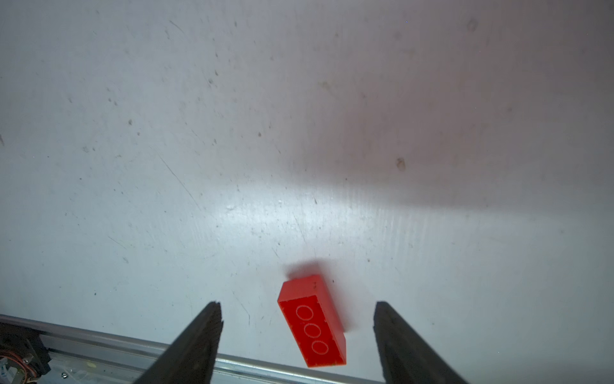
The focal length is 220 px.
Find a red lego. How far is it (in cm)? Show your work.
Position in the image: (303, 300)
Edges: (295, 279), (330, 365)
Size in the image = √((330 − 295)² + (365 − 279)²) = 93 px
Real size ≈ 6.8 cm
Depth = focal length × real size / size in the image = 220 × 6.8 / 93 = 16.1 cm
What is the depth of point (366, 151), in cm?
13.5
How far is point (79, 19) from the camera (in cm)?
14.7
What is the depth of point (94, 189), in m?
0.192
